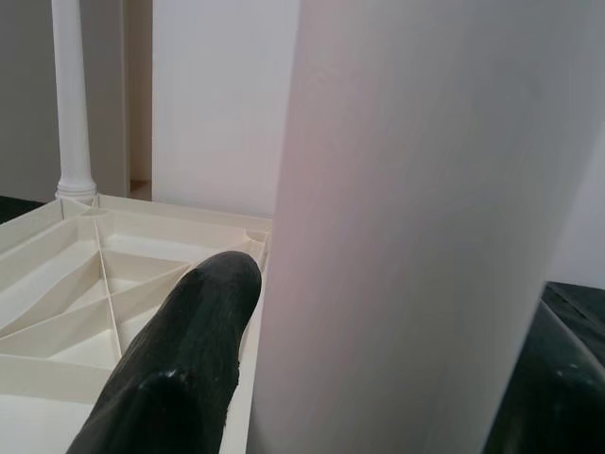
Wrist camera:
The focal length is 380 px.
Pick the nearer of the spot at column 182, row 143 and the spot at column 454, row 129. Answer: the spot at column 454, row 129
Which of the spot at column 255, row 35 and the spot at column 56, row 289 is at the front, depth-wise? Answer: the spot at column 56, row 289
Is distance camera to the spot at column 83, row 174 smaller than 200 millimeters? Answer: no
